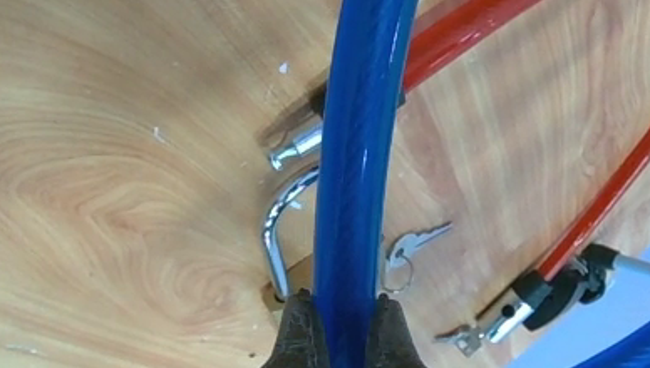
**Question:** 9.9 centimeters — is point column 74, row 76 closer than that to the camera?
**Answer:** No.

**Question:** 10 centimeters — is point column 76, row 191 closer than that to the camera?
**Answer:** No.

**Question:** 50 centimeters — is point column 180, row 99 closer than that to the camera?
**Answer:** Yes.

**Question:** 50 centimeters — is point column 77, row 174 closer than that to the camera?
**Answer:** Yes.

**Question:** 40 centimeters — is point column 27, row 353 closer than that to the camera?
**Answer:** Yes.

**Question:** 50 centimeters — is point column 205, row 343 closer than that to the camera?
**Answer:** Yes.

